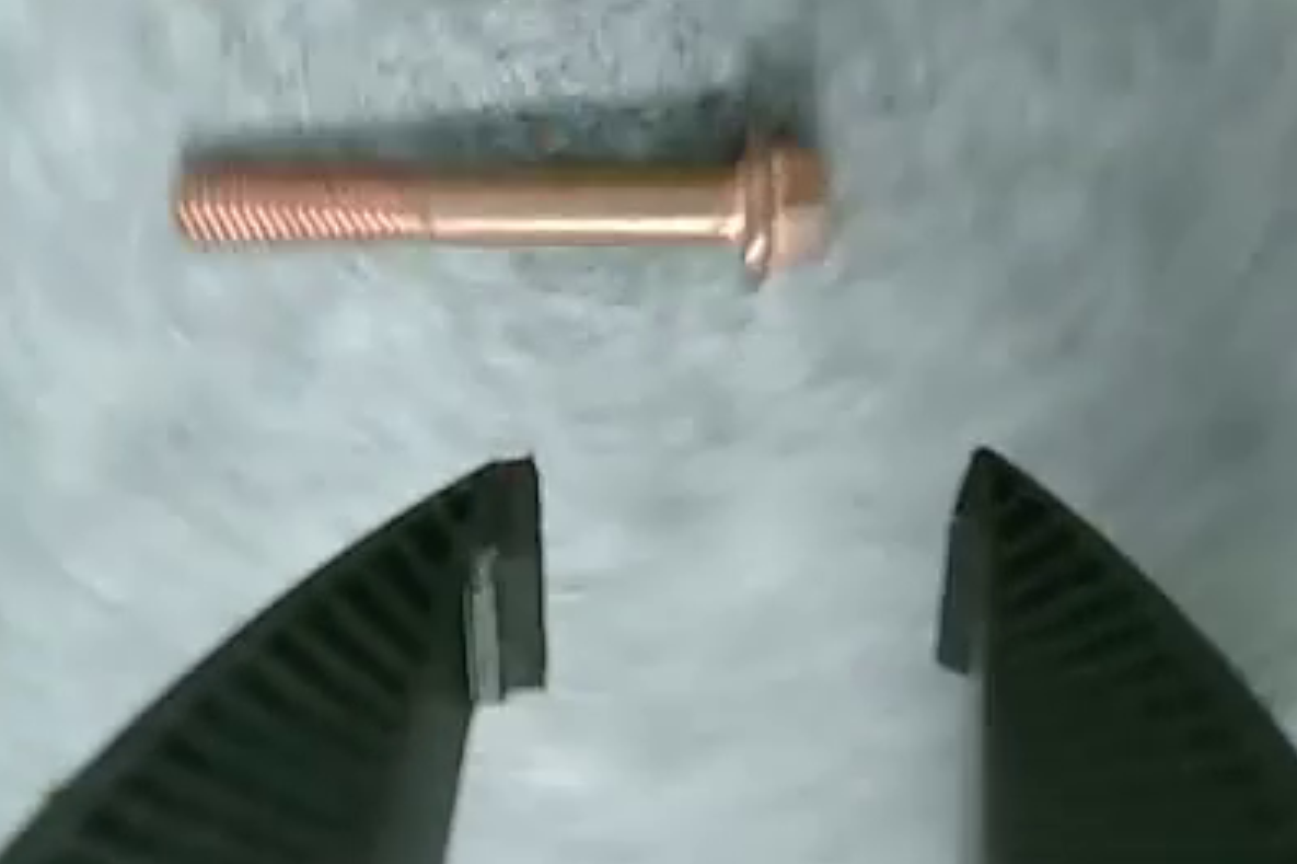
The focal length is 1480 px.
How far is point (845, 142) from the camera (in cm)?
17.9
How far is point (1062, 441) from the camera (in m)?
0.202
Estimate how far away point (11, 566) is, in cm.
20.2
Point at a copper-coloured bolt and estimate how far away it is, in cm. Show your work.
Position in the image: (760, 205)
Endpoints: (175, 208), (825, 208)
Size in pixels = 825 - 175 = 650 px
Real size ≈ 7.8 cm
Distance from the camera = focal length × real size / size in pixels = 1480 × 7.8 / 650 = 17.8 cm
